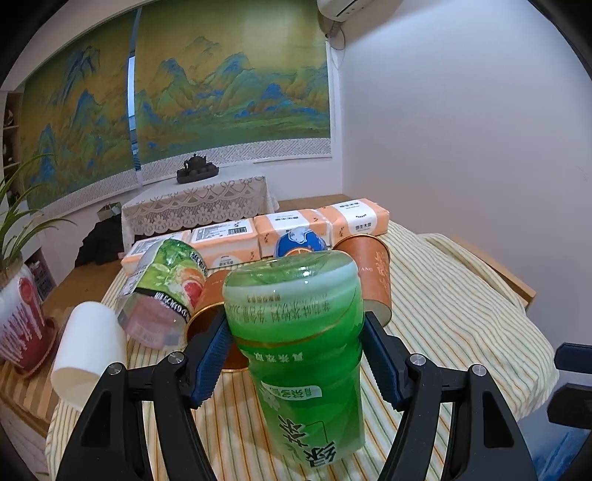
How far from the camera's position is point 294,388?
84mm

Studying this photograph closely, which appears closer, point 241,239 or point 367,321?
point 367,321

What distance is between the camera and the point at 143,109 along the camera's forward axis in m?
1.110

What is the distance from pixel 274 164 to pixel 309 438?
1.700 metres

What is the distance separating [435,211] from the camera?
0.919m

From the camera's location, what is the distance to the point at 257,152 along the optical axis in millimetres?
1534

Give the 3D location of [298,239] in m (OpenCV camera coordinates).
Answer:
(0.001, -0.014, 0.253)

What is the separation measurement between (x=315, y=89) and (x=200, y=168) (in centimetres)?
106.5

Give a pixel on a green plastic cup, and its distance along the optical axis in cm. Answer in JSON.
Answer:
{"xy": [299, 333], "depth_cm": 8.0}

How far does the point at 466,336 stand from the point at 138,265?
34.8 centimetres

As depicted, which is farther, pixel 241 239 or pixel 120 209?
pixel 120 209

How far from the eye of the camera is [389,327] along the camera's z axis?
20.9 cm

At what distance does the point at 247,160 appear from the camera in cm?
154.4

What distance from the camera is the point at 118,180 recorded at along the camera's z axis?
126.3 centimetres

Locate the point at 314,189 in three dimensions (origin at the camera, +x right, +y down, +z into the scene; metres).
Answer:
(0.140, -0.499, 1.778)

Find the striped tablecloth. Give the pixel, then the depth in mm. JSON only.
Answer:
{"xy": [444, 318], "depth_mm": 208}

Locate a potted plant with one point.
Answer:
(18, 326)

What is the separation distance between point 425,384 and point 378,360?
0.025 meters

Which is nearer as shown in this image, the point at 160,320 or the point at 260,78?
the point at 160,320

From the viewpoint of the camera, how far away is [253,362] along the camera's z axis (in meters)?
0.089
